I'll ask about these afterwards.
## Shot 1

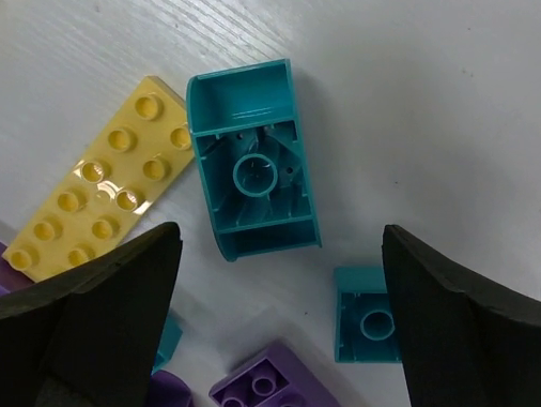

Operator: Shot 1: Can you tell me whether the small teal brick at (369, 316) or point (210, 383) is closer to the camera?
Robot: the small teal brick at (369, 316)
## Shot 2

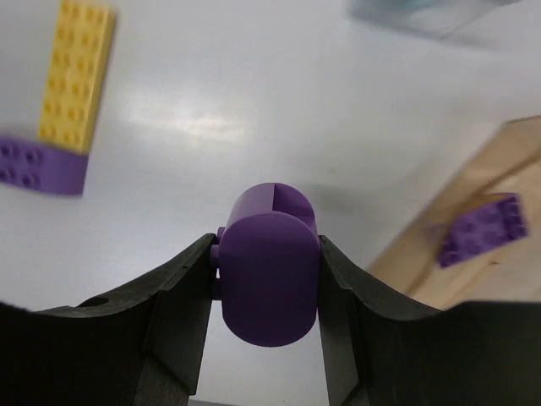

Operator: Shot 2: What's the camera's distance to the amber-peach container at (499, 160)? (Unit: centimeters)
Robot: 23.3 cm
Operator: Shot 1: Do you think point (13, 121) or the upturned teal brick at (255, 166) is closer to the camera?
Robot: the upturned teal brick at (255, 166)
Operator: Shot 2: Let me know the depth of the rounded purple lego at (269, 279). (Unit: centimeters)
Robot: 12.6 cm
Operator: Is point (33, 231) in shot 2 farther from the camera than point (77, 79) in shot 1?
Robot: yep
